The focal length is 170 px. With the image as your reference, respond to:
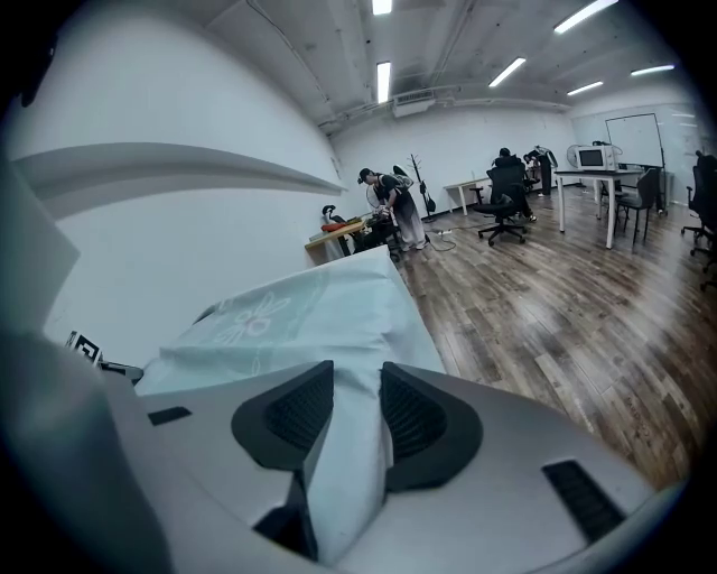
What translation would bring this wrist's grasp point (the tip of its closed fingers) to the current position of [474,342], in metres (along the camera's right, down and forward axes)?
(0.683, 0.312, 0.757)

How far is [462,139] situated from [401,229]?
365.8 centimetres

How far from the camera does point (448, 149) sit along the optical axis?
342.3 centimetres

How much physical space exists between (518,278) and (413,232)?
1552 millimetres

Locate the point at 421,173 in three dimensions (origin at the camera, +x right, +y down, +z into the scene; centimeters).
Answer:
(156.6, -278.5, 378.1)

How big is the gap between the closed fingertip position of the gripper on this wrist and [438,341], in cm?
106.8

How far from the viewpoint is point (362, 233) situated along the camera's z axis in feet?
8.005

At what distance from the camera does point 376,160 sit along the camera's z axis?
3817 mm

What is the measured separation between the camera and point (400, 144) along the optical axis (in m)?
3.562

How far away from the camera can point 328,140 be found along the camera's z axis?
3618 mm

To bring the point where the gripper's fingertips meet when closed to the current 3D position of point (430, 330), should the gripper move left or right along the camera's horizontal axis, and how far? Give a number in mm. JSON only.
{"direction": "right", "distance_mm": 491}

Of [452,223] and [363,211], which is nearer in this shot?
[452,223]

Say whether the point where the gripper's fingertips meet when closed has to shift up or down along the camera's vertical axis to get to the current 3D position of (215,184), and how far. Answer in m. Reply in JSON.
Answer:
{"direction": "up", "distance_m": 0.624}

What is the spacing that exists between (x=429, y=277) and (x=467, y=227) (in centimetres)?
173.6

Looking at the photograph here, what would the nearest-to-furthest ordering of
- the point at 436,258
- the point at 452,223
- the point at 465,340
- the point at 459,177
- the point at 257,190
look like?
the point at 465,340, the point at 257,190, the point at 436,258, the point at 452,223, the point at 459,177

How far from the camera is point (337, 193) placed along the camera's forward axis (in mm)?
3582

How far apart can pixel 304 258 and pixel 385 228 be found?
4.110ft

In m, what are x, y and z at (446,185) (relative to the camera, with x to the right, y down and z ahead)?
(2.241, -2.513, 3.809)

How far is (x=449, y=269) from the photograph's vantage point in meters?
1.676

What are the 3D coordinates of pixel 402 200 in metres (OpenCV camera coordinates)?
(0.587, -1.142, 2.206)

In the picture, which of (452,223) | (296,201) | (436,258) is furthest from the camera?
(452,223)

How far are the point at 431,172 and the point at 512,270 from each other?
373.4 centimetres

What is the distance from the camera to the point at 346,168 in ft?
13.126

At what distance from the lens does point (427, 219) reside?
4106 mm

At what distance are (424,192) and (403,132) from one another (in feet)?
5.577

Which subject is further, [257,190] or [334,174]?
[334,174]
